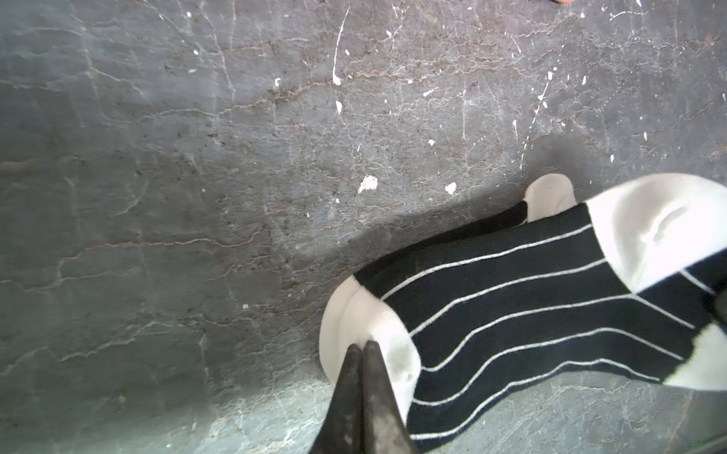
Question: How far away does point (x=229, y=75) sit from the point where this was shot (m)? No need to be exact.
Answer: 0.11

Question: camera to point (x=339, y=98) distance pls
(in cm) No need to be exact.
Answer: 13

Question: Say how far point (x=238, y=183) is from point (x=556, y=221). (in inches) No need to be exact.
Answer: 7

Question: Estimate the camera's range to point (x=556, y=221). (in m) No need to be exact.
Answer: 0.15

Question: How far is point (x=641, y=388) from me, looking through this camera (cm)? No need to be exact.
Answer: 21

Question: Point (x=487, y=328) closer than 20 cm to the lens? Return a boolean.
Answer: true

